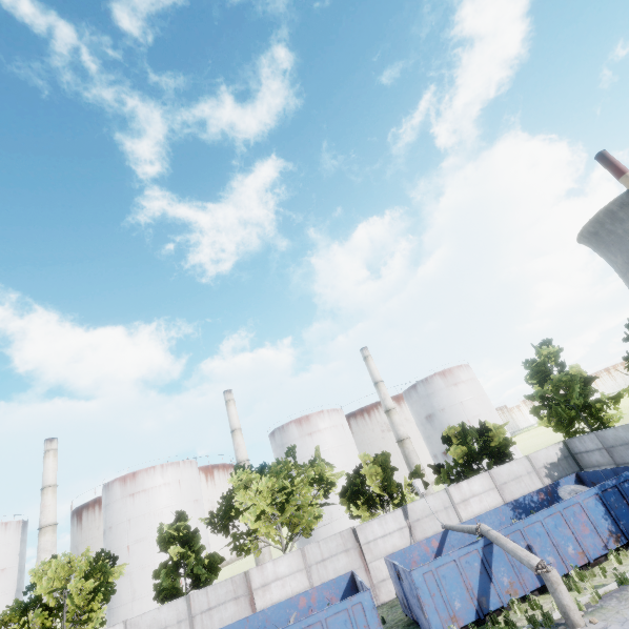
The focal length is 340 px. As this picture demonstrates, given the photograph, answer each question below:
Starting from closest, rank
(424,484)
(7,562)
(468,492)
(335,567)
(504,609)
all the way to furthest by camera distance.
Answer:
(504,609) < (335,567) < (468,492) < (424,484) < (7,562)

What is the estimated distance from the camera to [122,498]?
148ft

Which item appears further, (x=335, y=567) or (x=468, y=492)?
(x=468, y=492)

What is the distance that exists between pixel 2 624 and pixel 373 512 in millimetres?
20336

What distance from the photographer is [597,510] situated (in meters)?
13.5

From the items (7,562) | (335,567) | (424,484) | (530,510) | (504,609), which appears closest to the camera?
(504,609)

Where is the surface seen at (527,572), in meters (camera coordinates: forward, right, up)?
(12.36, 8.05, -9.83)

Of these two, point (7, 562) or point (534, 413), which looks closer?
point (534, 413)

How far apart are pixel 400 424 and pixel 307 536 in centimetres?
3184

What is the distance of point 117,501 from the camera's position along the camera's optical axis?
147 ft

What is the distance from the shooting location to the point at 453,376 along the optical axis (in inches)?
2175

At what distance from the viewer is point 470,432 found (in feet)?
83.8

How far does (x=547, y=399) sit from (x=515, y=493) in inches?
319

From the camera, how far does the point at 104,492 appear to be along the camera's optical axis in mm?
46883

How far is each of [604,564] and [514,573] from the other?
3639 mm

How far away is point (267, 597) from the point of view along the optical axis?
56.4ft

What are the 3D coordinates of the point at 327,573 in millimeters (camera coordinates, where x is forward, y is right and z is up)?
(17791, 724, -14066)

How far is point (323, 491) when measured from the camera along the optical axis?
22.7m

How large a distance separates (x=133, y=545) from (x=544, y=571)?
160 ft

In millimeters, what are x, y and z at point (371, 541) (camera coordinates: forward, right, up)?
(18466, 3218, -12779)

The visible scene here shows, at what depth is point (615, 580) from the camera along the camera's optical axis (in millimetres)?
10880

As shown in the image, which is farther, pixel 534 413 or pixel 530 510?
pixel 534 413

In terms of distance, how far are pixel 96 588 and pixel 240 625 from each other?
1023cm
